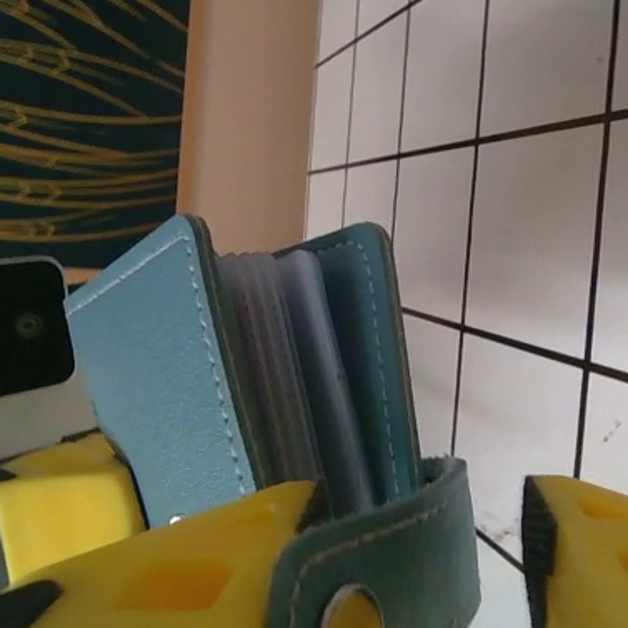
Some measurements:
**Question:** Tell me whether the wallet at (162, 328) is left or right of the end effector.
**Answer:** That's left.

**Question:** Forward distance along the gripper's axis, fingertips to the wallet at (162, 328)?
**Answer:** Around 2.8 cm forward.

